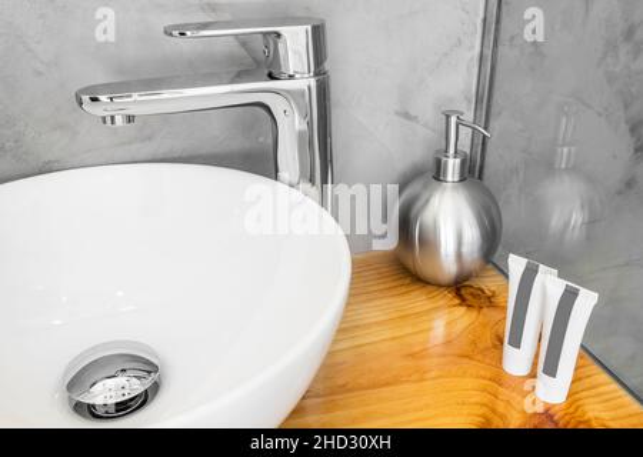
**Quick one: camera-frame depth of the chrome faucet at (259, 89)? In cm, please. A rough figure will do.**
Maybe 74 centimetres.

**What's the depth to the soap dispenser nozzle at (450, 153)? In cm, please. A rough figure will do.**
Roughly 81 centimetres from the viewpoint.

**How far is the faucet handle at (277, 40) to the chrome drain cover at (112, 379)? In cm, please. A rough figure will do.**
I get 30 centimetres.

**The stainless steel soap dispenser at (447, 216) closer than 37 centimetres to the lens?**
no

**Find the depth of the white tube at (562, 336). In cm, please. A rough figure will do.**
About 68 centimetres from the camera.

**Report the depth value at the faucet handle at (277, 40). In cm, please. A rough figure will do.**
Maybe 73 centimetres.

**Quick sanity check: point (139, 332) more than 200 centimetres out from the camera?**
no

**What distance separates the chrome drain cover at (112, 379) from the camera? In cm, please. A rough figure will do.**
It's 72 centimetres away.

